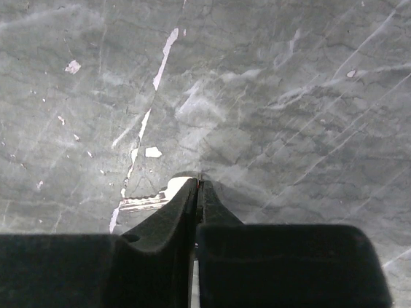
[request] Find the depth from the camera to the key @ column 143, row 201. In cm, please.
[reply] Close to 16.6 cm.
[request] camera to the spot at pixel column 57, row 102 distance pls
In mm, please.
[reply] The camera is 153 mm from the spot at pixel column 57, row 102.
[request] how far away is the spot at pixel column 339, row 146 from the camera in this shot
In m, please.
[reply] It's 0.142 m away.
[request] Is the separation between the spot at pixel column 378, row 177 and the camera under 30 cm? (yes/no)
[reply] yes
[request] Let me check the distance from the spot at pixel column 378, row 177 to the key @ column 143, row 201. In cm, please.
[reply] They're about 12.7 cm apart.
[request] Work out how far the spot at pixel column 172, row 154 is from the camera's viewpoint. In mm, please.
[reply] Depth: 154 mm.
